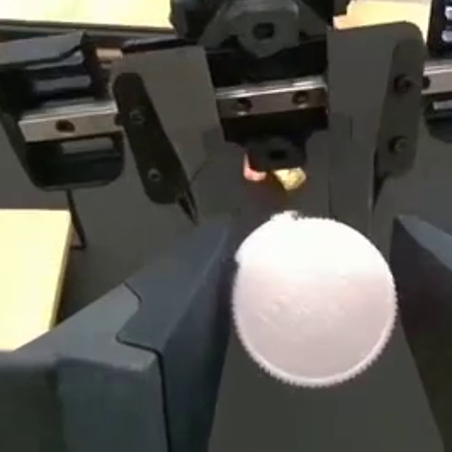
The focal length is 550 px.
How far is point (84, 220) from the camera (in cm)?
46.7
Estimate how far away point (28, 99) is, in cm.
18.9
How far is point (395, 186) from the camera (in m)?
0.527
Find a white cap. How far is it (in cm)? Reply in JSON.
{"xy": [315, 291], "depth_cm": 9.1}
